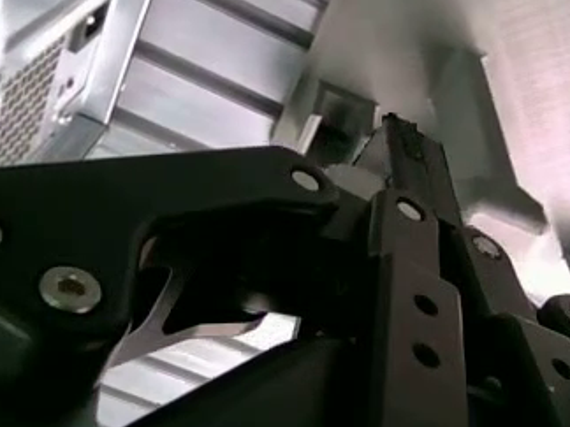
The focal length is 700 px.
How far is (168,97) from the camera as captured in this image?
35.6cm

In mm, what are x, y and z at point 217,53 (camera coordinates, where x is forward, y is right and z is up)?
(340, -32, 77)

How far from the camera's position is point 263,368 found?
0.275ft

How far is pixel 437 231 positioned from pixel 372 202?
1.3 cm

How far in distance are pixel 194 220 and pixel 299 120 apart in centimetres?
24.1

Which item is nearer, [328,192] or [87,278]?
[87,278]

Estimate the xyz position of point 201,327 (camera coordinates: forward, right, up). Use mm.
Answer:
(114, -13, -18)

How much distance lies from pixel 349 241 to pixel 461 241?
0.91 inches

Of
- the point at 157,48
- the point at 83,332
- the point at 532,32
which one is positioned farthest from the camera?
the point at 157,48

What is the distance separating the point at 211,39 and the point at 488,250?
0.237m

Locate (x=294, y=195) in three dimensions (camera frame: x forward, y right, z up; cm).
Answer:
(11.3, 0.2, 0.3)

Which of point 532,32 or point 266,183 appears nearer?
point 266,183

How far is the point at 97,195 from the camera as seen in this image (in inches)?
3.72

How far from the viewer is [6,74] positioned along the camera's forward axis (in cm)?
18.0

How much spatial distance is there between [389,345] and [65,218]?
0.043m

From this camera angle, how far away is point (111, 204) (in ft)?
0.309

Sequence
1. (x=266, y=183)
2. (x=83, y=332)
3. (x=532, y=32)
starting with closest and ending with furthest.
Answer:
(x=83, y=332) < (x=266, y=183) < (x=532, y=32)

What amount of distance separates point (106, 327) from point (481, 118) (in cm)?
20.6

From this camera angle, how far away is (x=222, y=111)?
35.6 centimetres

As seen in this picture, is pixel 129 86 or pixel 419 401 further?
pixel 129 86

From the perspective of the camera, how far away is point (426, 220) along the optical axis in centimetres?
12.2

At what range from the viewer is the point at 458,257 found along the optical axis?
0.403ft

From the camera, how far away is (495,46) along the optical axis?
0.313 m
